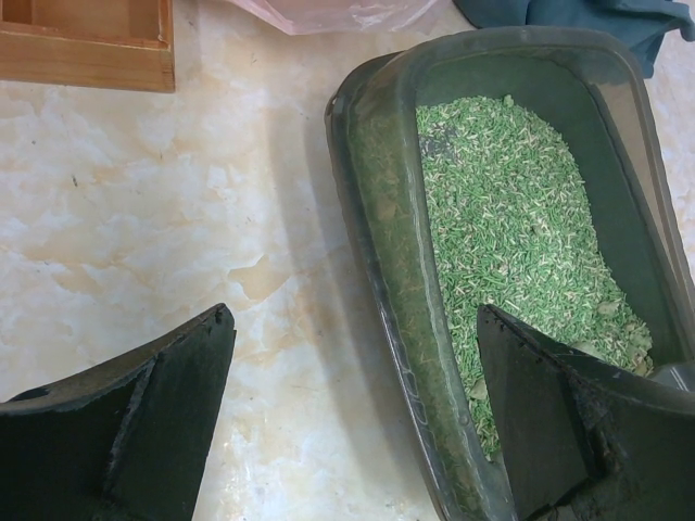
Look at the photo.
1. Estimate the camera's range to the spot at (392, 433). Tell me briefly.
The camera is 32 centimetres from the spot at (392, 433).
2. Which one is less deep in the scene, the spot at (631, 223) or the spot at (547, 450)? Tell me briefly.
the spot at (547, 450)
3. Does the spot at (433, 54) lie beyond 33 centimetres of the camera?
No.
4. How far away from the viewer does the spot at (339, 250) sit? Tell me briefly.
Roughly 33 centimetres.
5. I want the one farther from the camera, the spot at (327, 161) or the spot at (561, 358). Tell me briefly.
The spot at (327, 161) is more distant.
